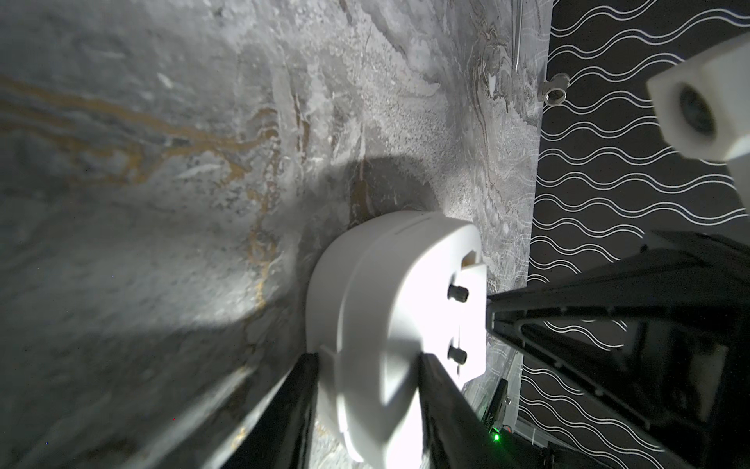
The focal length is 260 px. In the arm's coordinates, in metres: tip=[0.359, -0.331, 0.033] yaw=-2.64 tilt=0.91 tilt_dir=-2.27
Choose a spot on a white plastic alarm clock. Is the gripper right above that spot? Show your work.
White plastic alarm clock: at (390, 283)
Spot straight below the gripper: (369, 370)
Error right in the picture ≈ -0.003 m
Error up in the picture ≈ 0.035 m
Picture right, in the arm's axes = (cos(yaw), sin(yaw)) = (cos(-2.64), sin(-2.64)) = (-0.877, -0.481)
Picture up, in the arm's axes = (-sin(yaw), cos(yaw)) = (0.481, -0.877)
Move = error right × picture right + error up × picture up = -0.003 × (-0.877, -0.481) + 0.035 × (0.481, -0.877) = (0.019, -0.029) m
New position = tip + move = (0.359, -0.331) + (0.019, -0.029) = (0.378, -0.360) m
Distance to move = √(0.019² + (-0.029)²) = 0.035 m
Lined up (within 0.02 m)? 0.035 ≥ 0.02, so no
